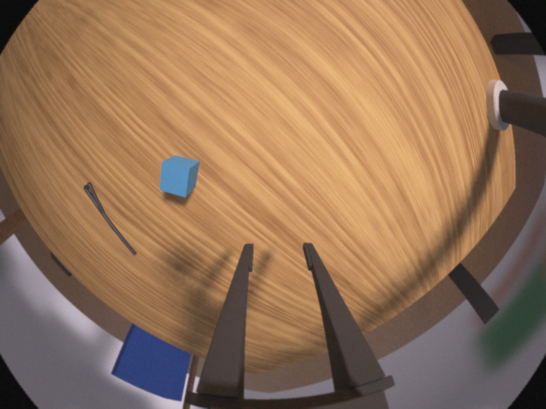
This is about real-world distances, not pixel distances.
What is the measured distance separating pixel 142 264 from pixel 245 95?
28.0 cm

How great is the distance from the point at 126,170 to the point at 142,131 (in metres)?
0.055

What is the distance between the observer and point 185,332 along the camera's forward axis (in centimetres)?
34.0

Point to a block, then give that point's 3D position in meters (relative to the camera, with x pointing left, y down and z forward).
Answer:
[179, 175], at (0.085, -0.027, 0.161)

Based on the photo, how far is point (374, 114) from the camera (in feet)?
0.545

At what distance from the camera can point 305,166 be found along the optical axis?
0.190 metres

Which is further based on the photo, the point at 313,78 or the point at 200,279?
the point at 200,279

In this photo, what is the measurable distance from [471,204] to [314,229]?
0.310m

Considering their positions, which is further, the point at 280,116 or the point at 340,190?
the point at 340,190

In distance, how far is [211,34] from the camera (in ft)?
0.421

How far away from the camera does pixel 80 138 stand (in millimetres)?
158

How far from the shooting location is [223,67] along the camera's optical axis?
5.73 inches

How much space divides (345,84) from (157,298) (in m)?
0.428

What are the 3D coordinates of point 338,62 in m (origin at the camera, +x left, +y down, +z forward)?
(-0.063, -0.137, 0.144)

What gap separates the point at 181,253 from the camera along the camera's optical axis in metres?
0.235

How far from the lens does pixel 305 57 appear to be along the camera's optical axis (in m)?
0.143

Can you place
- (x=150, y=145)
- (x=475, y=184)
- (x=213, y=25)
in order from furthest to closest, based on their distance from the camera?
(x=475, y=184), (x=150, y=145), (x=213, y=25)

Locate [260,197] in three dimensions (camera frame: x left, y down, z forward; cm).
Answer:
(1.3, -0.8, 20.3)
